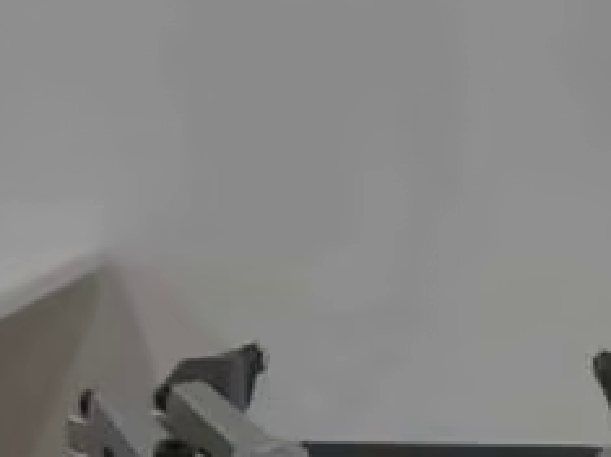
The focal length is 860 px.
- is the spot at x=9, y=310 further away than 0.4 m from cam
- Yes
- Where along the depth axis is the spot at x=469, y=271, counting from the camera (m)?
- 0.686 m
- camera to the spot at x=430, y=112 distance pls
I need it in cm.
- 67.6 cm
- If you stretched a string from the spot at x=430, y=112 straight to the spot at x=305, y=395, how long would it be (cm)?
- 26.1 cm
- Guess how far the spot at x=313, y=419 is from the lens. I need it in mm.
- 741 mm
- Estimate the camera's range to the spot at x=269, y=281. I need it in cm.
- 73.4 cm
